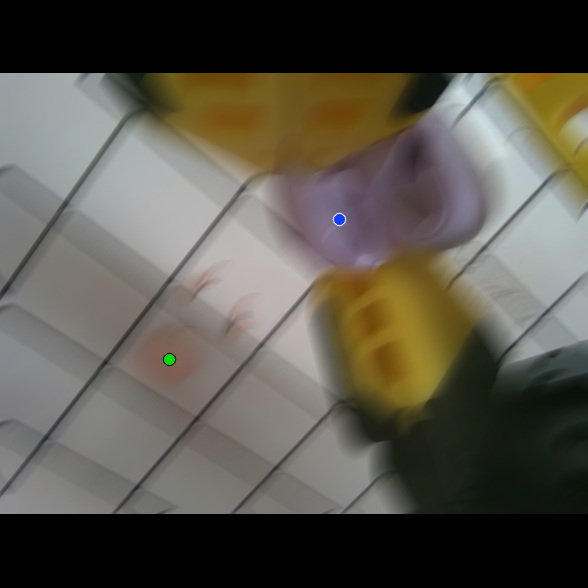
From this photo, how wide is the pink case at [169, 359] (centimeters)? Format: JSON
{"estimate_cm": 4.9}

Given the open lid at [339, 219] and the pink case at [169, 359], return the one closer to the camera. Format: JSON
{"estimate": "open lid"}

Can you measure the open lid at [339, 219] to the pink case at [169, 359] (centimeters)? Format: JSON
{"estimate_cm": 26.6}

